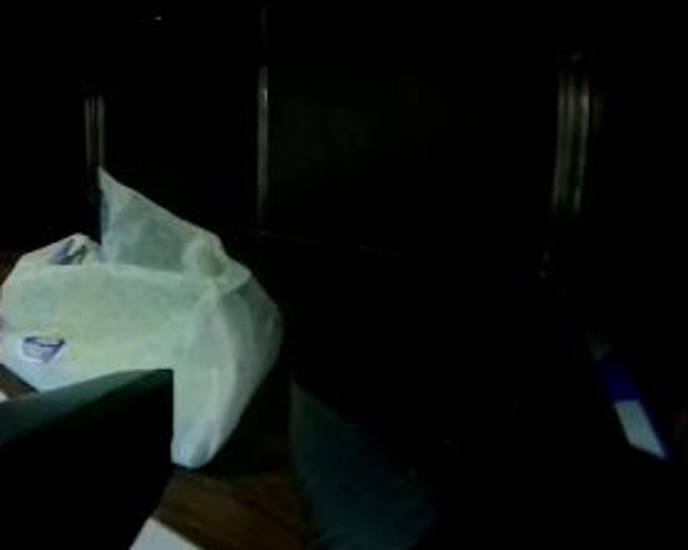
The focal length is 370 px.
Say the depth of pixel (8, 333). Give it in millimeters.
Roughly 132 millimeters.
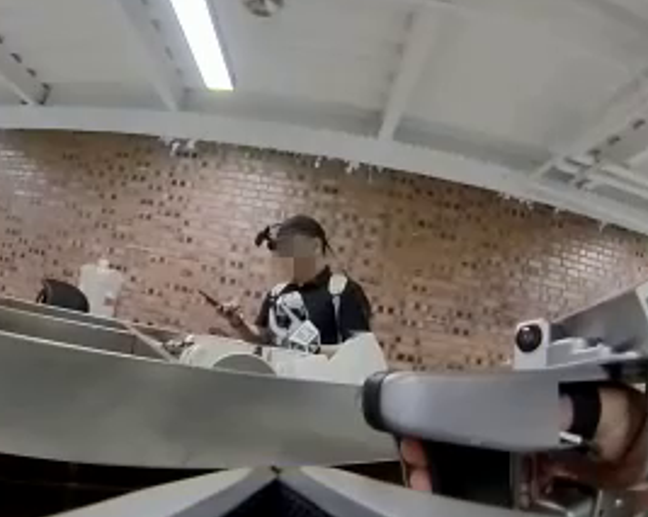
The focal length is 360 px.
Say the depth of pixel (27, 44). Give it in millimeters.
Roughly 2016 millimeters.
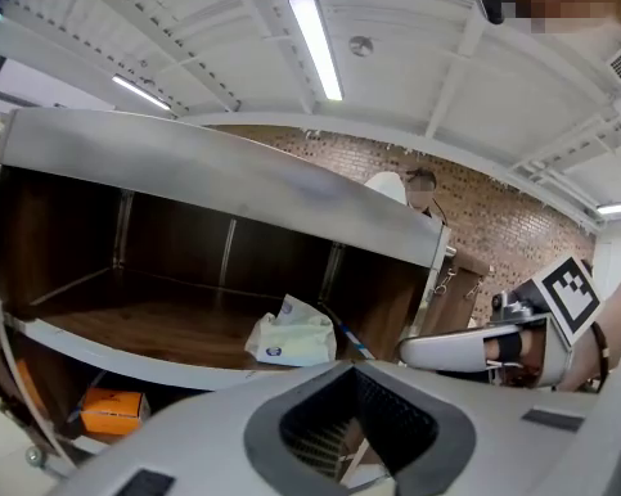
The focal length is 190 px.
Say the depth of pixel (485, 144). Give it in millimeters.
Roughly 1758 millimeters.
